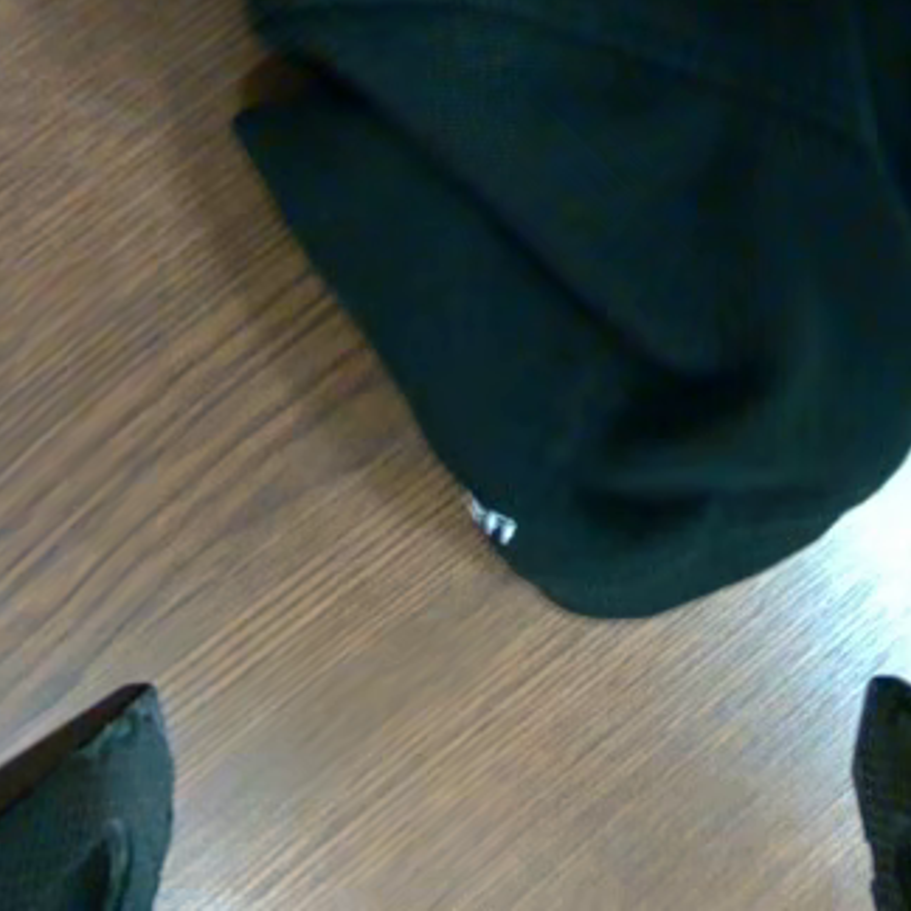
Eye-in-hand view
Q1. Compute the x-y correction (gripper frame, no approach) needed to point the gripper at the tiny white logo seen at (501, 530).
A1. The gripper should go 0.3 cm to the left and 2.5 cm down.

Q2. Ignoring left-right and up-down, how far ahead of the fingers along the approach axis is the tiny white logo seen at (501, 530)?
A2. That'd be 7.4 cm.

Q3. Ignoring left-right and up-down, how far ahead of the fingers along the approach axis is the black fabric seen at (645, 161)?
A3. That'd be 8.8 cm.

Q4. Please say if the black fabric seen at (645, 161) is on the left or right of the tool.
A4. Going by the photo, right.

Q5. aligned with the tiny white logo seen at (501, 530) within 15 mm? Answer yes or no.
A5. No

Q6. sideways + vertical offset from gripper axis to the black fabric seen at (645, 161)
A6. In the gripper's own frame, pointing the fingers straight at the black fabric seen at (645, 161) calls for a shift of 2.2 cm to the right and 4.1 cm up.

